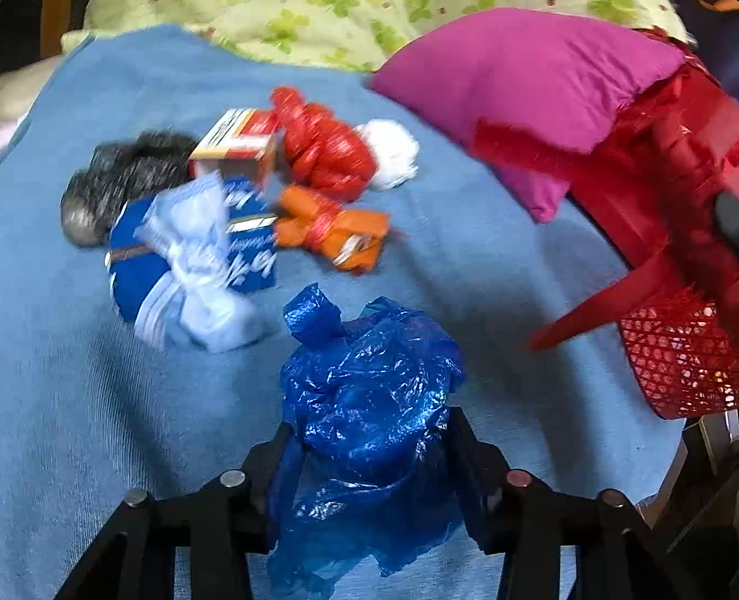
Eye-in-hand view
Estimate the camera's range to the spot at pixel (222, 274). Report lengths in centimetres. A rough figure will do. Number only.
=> 14
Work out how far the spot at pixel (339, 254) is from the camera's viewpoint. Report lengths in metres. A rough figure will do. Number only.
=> 0.19
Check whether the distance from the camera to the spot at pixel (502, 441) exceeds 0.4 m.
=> No
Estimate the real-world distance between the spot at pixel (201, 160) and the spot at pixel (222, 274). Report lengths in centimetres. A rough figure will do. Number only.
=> 10
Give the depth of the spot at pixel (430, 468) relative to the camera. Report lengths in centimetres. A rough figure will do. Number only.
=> 10
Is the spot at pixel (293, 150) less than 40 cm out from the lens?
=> Yes
